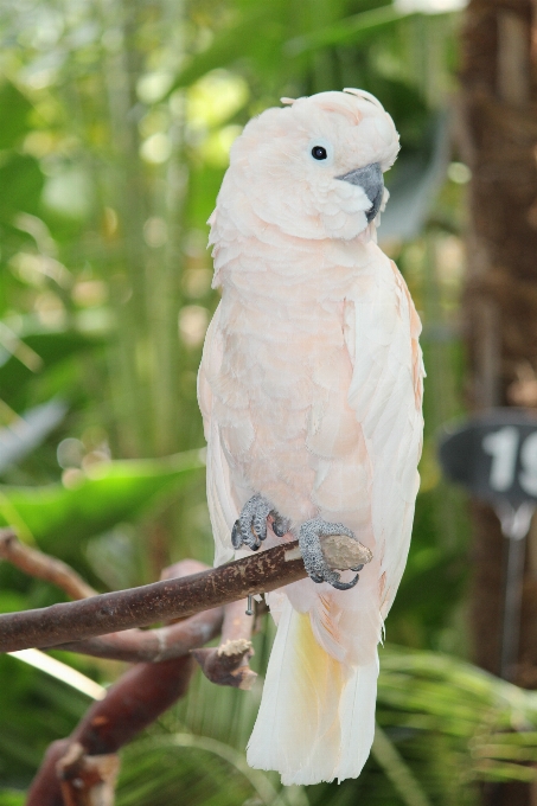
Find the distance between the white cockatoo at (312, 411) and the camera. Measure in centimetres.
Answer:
93.6 cm
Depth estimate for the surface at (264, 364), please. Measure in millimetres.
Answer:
934 mm
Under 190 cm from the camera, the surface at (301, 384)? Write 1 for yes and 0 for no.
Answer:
1
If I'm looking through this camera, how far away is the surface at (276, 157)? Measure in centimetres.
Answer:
91.7 cm
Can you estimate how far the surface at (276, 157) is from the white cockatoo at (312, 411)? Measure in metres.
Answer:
0.171 m
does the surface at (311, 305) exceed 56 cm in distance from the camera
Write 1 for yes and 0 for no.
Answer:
1
